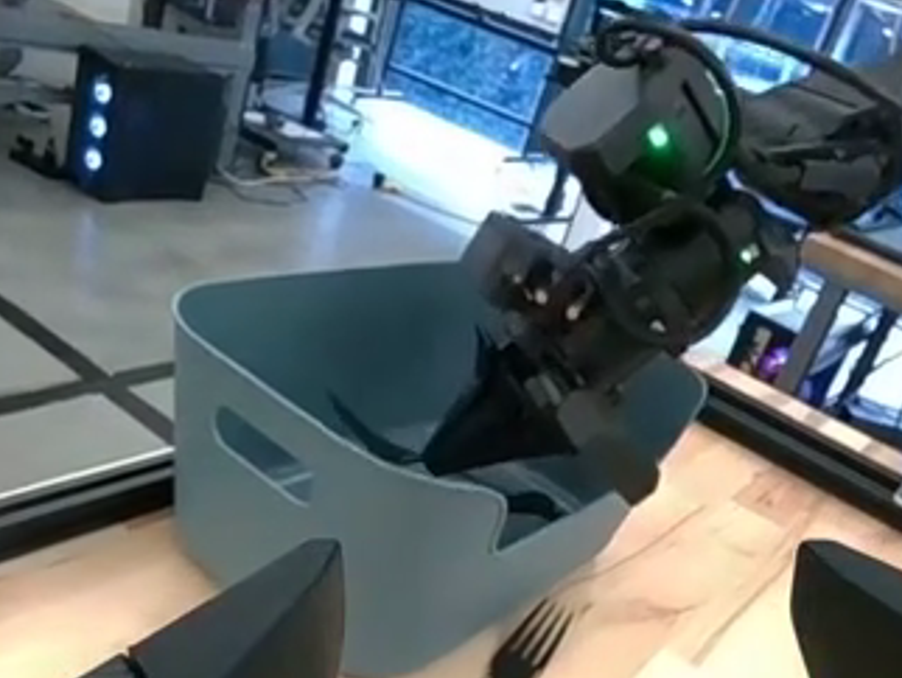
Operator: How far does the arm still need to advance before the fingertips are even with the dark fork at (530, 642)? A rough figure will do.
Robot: The gripper's remaining advance to be level with the dark fork at (530, 642) is 284 millimeters.
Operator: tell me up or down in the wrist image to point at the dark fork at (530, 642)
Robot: Judging by the wrist camera, the tool tip reaches alignment with the dark fork at (530, 642) by moving down.
